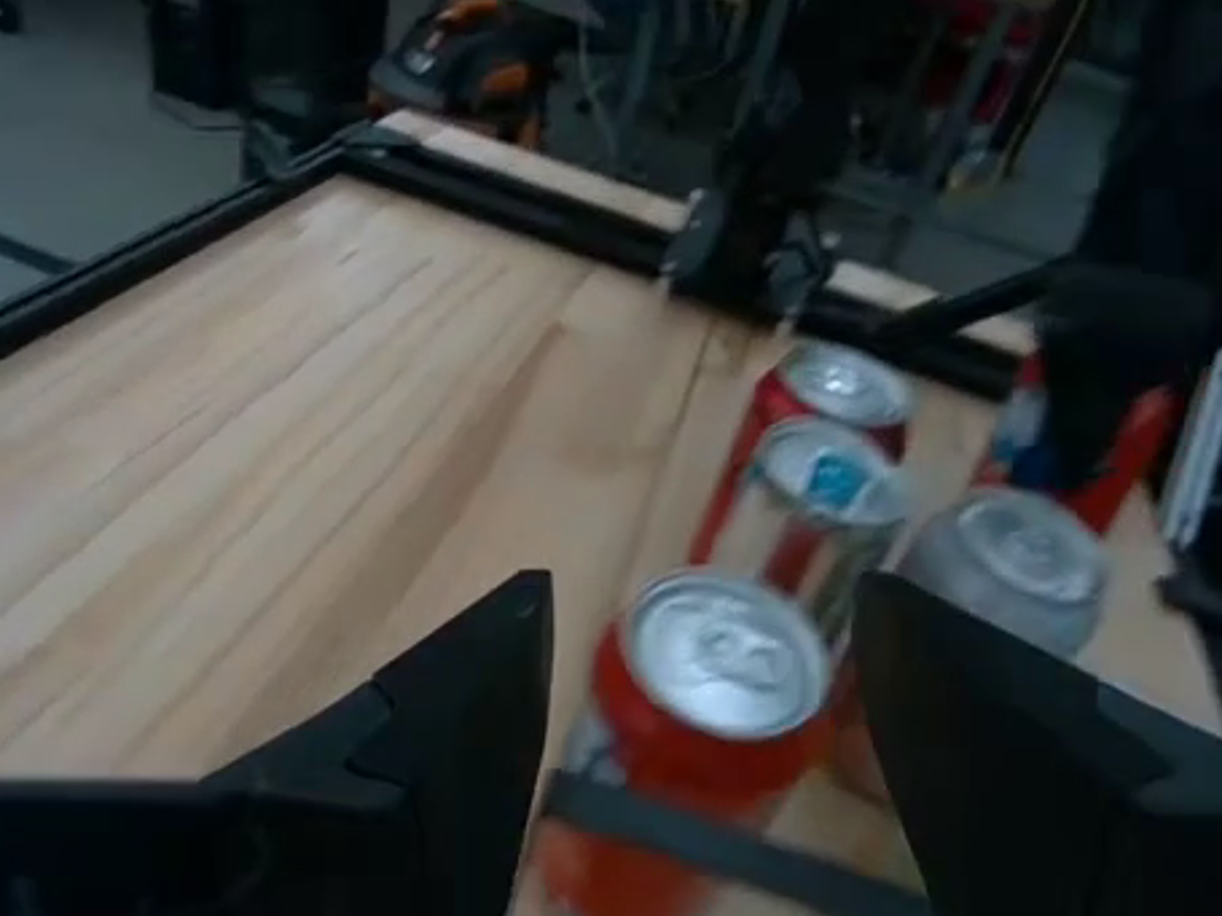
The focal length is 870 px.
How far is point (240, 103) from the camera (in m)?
2.713
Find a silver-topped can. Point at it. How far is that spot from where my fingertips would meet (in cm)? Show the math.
Where the fingertips would meet: pixel (712, 617), depth ≈ 11.0 cm
Silver-topped can: pixel (820, 511), depth ≈ 26.6 cm
Forward = object depth - fingertip depth = 26.6 - 11.0 = 15.6 cm
Right of the fingertips ≈ 4.7 cm
Down from the fingertips ≈ -0.5 cm
Distance = √(forward² + right² + down²) = √(15.6² + 4.7² + (-0.5)²) = 16.3 cm
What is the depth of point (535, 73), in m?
2.245
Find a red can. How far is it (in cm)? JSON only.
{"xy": [831, 385], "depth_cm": 34.3}
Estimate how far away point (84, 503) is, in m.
0.424
